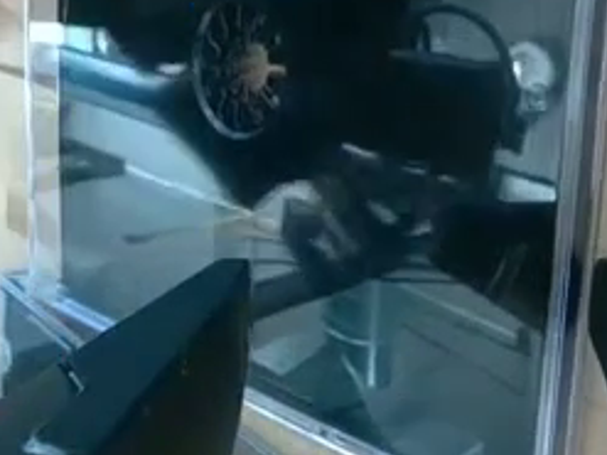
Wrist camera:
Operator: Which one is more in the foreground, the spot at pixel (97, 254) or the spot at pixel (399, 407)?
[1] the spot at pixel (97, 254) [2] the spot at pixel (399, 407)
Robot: 2
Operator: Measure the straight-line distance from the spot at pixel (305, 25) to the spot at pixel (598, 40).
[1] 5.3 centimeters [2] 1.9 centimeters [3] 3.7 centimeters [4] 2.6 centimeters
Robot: 1
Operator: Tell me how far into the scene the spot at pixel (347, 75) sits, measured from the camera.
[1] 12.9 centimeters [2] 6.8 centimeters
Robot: 1
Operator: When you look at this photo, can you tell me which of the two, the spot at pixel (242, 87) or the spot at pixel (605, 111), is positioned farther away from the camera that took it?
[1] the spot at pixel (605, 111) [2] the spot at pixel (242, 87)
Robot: 2
